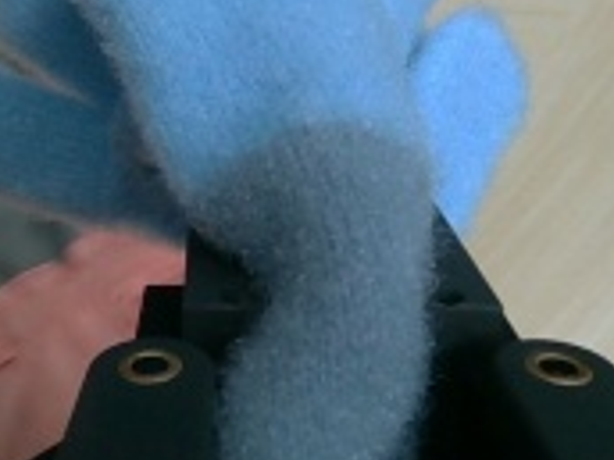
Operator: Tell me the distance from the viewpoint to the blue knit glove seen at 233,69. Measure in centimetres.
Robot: 9.3 cm
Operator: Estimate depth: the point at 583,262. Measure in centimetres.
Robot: 29.9 cm
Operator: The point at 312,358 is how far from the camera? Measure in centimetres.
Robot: 8.3 cm
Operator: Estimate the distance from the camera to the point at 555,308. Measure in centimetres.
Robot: 28.7 cm
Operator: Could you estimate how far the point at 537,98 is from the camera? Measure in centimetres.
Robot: 32.9 cm
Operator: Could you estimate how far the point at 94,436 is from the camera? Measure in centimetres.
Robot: 6.3 cm
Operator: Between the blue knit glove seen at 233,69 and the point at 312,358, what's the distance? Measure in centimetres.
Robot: 3.6 cm
